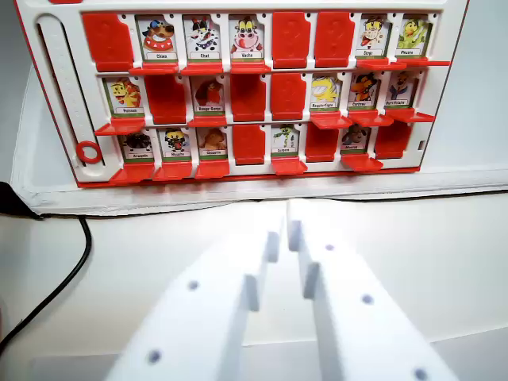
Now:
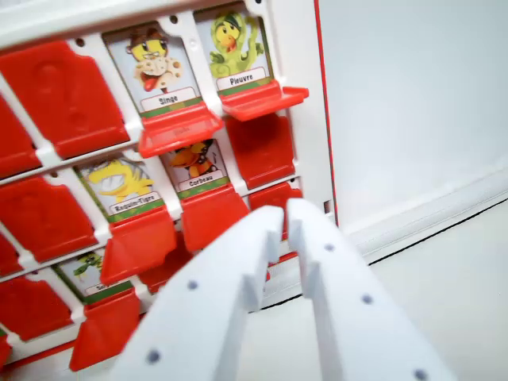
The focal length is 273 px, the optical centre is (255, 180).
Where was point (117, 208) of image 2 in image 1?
[313, 105]
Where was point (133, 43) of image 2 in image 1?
[368, 21]
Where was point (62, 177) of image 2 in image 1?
[306, 77]
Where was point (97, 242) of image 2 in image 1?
[301, 118]
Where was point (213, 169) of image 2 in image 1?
[368, 99]
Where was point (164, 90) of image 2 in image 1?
[369, 47]
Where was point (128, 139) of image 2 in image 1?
[346, 66]
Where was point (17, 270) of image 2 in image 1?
[260, 119]
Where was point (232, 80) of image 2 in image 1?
[402, 51]
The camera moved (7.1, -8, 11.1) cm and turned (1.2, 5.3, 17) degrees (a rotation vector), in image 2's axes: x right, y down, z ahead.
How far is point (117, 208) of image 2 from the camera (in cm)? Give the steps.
Match in image 1: (313, 105)
Lens distortion: small
With the camera's turn undone = (313, 105) rotated by (-1.2, -5.3, -17) degrees = (264, 102)
Disparity in x = 264 - 117 = 147 px
Pixels from centre = 264 - 255 = 9 px
Depth = (focal length × move right - pixels from centre × move ahead) / disparity = (273 × 7.1 - 9 × 11.1) / 147 = (1938.3 - 99.9) / 147 = 1838.4 / 147 = 12.5 cm
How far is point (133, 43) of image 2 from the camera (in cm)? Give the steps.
Match in image 1: (368, 21)
Lens distortion: small
With the camera's turn undone = (368, 21) rotated by (-1.2, -5.3, -17) degrees = (291, 11)
Disparity in x = 291 - 133 = 158 px
Pixels from centre = 291 - 255 = 36 px
Depth = (focal length × move right - pixels from centre × move ahead) / disparity = (273 × 7.1 - 36 × 11.1) / 158 = (1938.3 - 399.6) / 158 = 1538.7 / 158 = 9.7 cm
